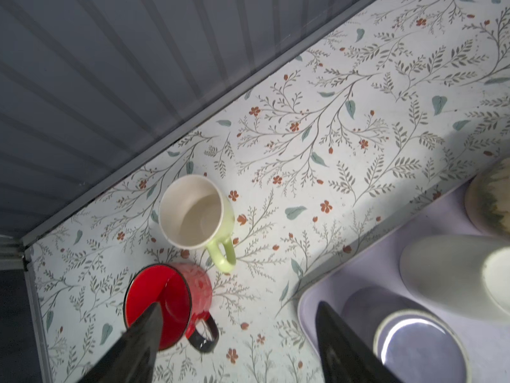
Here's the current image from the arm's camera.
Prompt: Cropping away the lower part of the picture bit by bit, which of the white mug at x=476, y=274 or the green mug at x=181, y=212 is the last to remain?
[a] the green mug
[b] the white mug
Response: [a] the green mug

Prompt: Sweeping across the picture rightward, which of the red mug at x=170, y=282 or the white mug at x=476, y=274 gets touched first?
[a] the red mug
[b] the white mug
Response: [a] the red mug

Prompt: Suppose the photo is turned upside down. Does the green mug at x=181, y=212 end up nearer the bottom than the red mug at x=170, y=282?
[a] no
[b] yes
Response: [b] yes

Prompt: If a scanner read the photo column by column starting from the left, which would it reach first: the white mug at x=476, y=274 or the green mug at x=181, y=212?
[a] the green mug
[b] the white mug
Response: [a] the green mug

